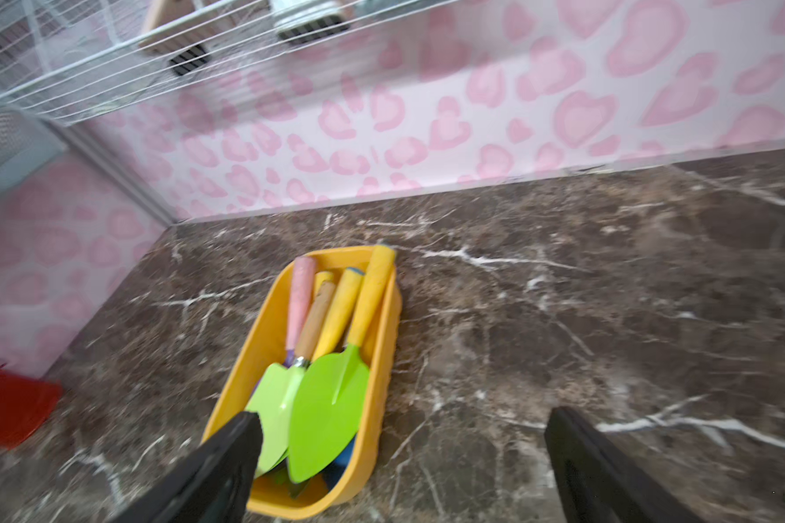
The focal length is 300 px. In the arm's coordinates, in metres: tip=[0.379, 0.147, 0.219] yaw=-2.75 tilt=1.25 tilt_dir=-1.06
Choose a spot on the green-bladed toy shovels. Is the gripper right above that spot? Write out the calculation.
Green-bladed toy shovels: at (277, 396)
Going straight down, the gripper lands at: (481, 510)
Gap right in the picture: about -0.188 m
Gap up in the picture: about 0.085 m
Picture right, in the arm's axes = (cos(yaw), sin(yaw)) = (cos(-2.75), sin(-2.75)) = (-0.924, -0.382)
Picture up, in the arm's axes = (-sin(yaw), cos(yaw)) = (0.382, -0.924)
Move = gap right * picture right + gap up * picture up = -0.188 * (-0.924, -0.382) + 0.085 * (0.382, -0.924) = (0.206, -0.007) m
New position = tip + move = (0.379, 0.147) + (0.206, -0.007) = (0.585, 0.140) m
Length of the move = sqrt(0.206^2 + (-0.007)^2) = 0.206 m
Lined up (within 0.02 m)? 0.206 >= 0.02, so no
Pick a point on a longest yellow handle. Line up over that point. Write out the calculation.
Longest yellow handle: at (373, 287)
Going straight down, the gripper lands at: (481, 510)
Gap right in the picture: about -0.072 m
Gap up in the picture: about 0.166 m
Picture right, in the arm's axes = (cos(yaw), sin(yaw)) = (cos(-2.75), sin(-2.75)) = (-0.924, -0.382)
Picture up, in the arm's axes = (-sin(yaw), cos(yaw)) = (0.382, -0.924)
Move = gap right * picture right + gap up * picture up = -0.072 * (-0.924, -0.382) + 0.166 * (0.382, -0.924) = (0.130, -0.126) m
New position = tip + move = (0.379, 0.147) + (0.130, -0.126) = (0.509, 0.021) m
Length of the move = sqrt(0.130^2 + (-0.126)^2) = 0.181 m
Lined up before moving (within 0.02 m)? 0.181 >= 0.02, so no
